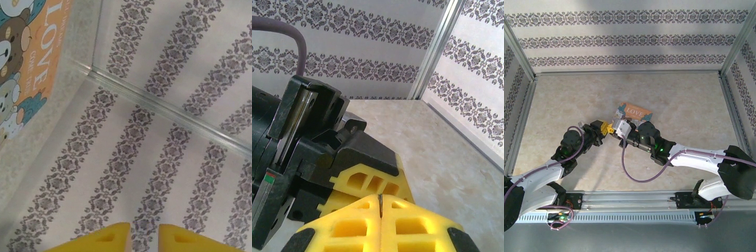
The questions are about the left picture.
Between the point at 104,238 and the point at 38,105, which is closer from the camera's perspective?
the point at 104,238

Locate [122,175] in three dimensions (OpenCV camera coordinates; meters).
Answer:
(-0.009, 0.145, 0.833)

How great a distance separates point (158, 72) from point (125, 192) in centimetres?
35.6

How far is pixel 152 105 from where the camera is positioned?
3.031ft

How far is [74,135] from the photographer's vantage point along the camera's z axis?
0.853m

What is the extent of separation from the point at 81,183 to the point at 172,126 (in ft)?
1.108

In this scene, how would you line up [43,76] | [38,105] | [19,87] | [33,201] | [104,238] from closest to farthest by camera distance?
[104,238]
[19,87]
[43,76]
[38,105]
[33,201]

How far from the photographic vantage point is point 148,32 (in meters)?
0.713

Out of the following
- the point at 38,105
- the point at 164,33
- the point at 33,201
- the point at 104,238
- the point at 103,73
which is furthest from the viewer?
the point at 103,73

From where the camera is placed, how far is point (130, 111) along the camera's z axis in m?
0.918

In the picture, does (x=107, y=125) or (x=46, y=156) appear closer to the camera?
(x=46, y=156)

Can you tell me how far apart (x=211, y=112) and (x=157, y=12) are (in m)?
0.363

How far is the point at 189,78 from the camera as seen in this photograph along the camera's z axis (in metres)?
0.789

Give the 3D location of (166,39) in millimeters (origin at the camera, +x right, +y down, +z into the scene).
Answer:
(101, -213, 709)

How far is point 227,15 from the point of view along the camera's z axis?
58.6 cm

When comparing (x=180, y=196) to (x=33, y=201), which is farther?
(x=180, y=196)

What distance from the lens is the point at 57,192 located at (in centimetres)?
78.0

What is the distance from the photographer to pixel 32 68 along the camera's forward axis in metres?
0.251

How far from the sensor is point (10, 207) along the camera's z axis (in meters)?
0.738

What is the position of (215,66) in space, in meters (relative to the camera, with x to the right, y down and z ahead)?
(0.225, -0.150, 0.713)

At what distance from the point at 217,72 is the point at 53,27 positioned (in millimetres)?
563

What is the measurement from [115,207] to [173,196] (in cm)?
17.6

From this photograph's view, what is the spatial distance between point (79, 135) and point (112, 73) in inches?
8.85
